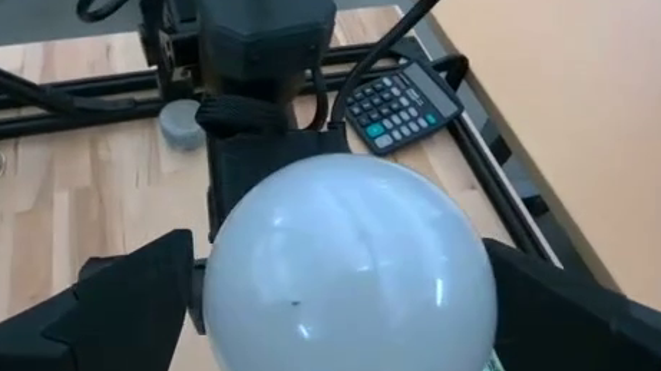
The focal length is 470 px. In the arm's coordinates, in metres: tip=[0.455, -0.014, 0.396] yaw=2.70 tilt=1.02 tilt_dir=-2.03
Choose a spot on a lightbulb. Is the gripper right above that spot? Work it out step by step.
Lightbulb: at (347, 287)
Going straight down, the gripper lands at: (335, 249)
Gap right in the image: about 0.000 m
Gap up in the image: about -0.018 m
Image right, in the arm's axes = (cos(yaw), sin(yaw)) = (cos(2.70), sin(2.70)) = (-0.904, 0.427)
Image up, in the arm's axes = (-sin(yaw), cos(yaw)) = (-0.427, -0.904)
Move = gap right * image right + gap up * image up = 0.000 * (-0.904, 0.427) + (-0.018) * (-0.427, -0.904) = (0.008, 0.016) m
Goal = tip + move = (0.455, -0.014) + (0.008, 0.016) = (0.463, 0.002) m
Distance to move = sqrt(0.008^2 + 0.016^2) = 0.018 m
Lined up (within 0.02 m)? 0.018 < 0.02, so yes
